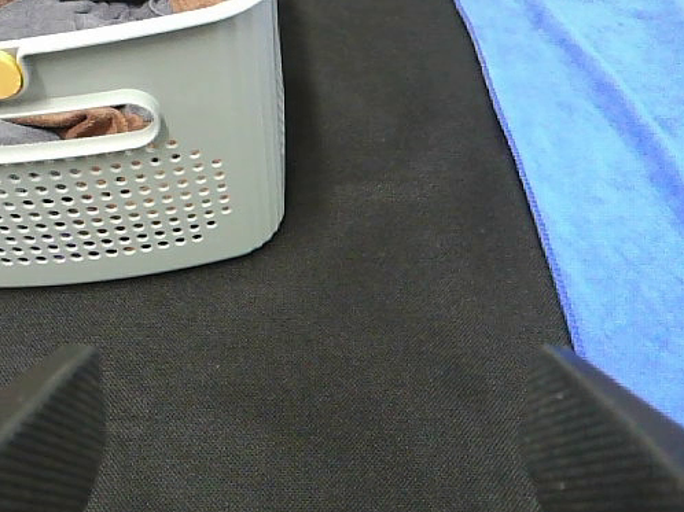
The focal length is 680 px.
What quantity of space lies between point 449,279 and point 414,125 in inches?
5.75

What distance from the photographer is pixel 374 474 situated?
36.2 cm

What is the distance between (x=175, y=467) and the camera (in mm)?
365

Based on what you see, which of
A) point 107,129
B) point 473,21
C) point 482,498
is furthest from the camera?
point 473,21

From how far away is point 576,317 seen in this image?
42.0 centimetres

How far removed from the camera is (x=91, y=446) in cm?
11.4

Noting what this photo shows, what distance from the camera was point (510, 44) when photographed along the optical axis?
1.927 ft

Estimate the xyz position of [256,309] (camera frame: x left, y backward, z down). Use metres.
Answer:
(0.054, -0.424, 0.033)

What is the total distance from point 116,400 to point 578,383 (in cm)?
33.4

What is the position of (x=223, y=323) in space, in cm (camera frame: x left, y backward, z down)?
(7.3, -41.8, 4.1)

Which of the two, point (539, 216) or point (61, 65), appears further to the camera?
point (539, 216)

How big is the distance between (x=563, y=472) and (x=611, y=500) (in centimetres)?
1.4

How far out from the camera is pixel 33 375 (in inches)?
4.01

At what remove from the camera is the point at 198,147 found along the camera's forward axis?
0.351m

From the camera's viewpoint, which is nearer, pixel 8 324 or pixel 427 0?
pixel 8 324

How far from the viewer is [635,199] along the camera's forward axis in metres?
0.478

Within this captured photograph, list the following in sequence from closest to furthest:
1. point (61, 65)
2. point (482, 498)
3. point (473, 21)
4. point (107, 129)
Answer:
point (61, 65)
point (482, 498)
point (107, 129)
point (473, 21)

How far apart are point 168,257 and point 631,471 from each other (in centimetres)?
36.0

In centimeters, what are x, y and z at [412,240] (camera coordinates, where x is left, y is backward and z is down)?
(-4.7, -45.6, -1.0)

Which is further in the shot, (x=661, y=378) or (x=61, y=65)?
(x=661, y=378)

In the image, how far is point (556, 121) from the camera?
527 millimetres

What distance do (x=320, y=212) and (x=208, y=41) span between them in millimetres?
193

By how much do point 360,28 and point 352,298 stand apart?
0.291 m
